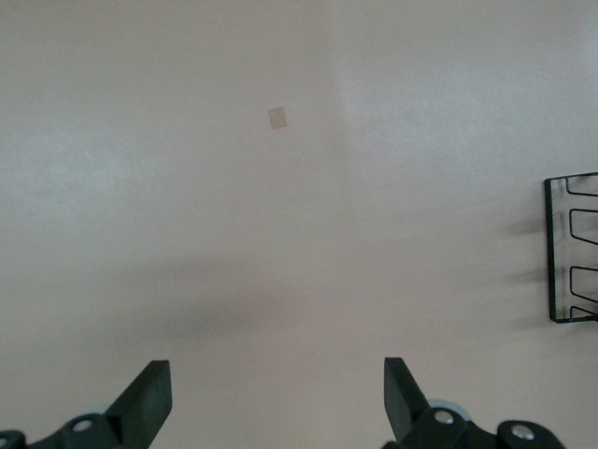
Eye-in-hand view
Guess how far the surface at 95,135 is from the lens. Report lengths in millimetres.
Looks like 552 mm.

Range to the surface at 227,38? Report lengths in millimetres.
Somewhere near 530 mm.

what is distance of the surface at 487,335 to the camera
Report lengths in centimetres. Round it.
The depth is 57 cm.

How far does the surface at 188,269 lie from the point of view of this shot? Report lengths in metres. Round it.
The camera is 0.57 m from the surface at 188,269.

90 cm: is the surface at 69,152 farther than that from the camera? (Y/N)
N.

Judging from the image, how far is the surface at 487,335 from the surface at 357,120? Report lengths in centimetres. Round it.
It's about 40 cm.

